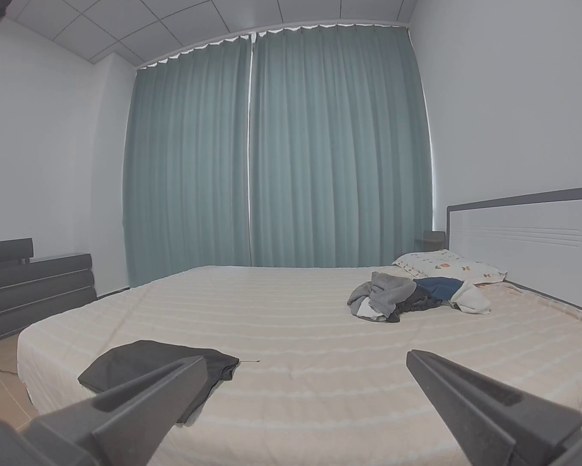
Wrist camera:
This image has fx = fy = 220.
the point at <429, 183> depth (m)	1.79
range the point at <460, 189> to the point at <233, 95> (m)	2.20
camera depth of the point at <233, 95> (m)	2.03
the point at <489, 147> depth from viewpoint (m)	0.97
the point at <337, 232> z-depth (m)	1.93
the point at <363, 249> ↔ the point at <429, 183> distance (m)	0.87
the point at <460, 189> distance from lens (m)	1.33
